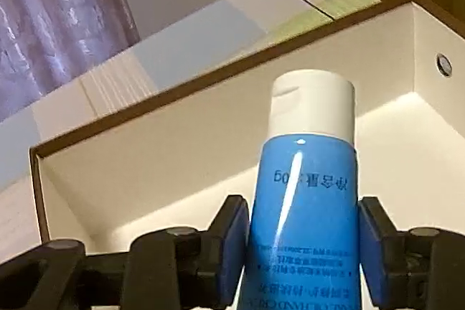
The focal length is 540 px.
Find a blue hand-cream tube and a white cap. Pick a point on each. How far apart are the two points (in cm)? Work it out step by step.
Blue hand-cream tube: at (300, 296), depth ~ 11.8 cm
White cap: at (308, 101), depth ~ 15.4 cm
Gap in the image plane ~ 4.4 cm
Depth gap = 15.4 - 11.8 = 3.6 cm
Straight-line distance = sqrt(gap in the image plane**2 + depth gap**2) = sqrt(4.4**2 + 3.6**2) = 5.7 cm
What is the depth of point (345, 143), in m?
0.150
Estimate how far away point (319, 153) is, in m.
0.144
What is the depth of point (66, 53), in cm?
148.4
